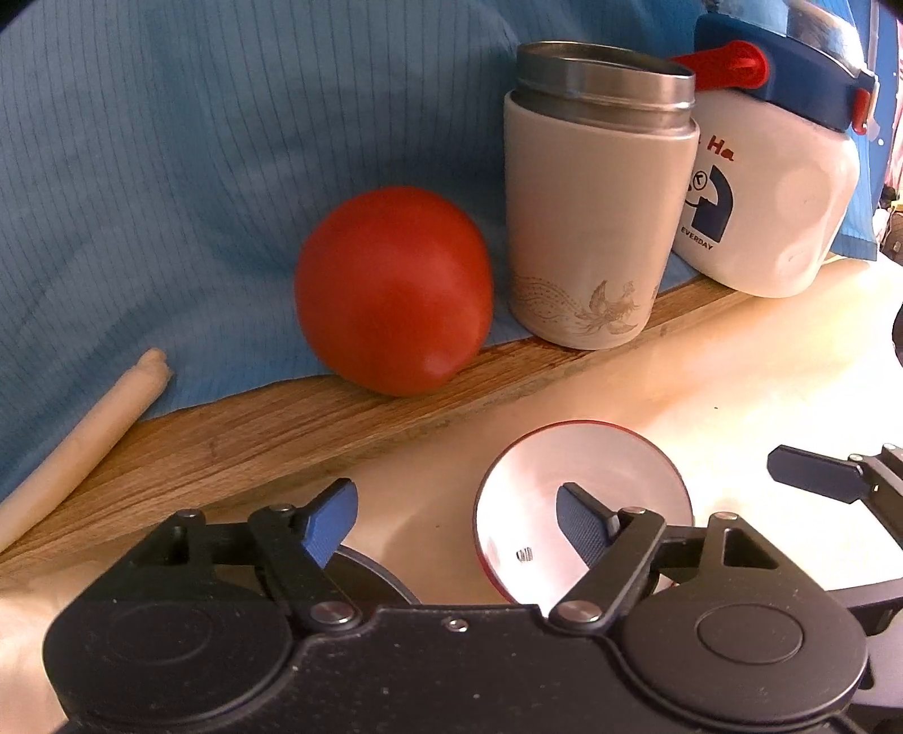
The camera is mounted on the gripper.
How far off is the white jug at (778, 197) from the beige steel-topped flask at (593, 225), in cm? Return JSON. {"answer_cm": 10.1}
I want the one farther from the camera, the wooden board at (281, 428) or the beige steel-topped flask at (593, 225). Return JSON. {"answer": "wooden board"}
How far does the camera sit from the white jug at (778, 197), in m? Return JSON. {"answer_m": 0.130}
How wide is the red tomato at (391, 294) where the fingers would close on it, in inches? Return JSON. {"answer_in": 2.6}
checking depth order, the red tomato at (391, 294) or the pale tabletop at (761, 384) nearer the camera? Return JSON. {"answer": "red tomato"}
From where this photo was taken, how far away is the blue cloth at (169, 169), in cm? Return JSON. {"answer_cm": 11.3}
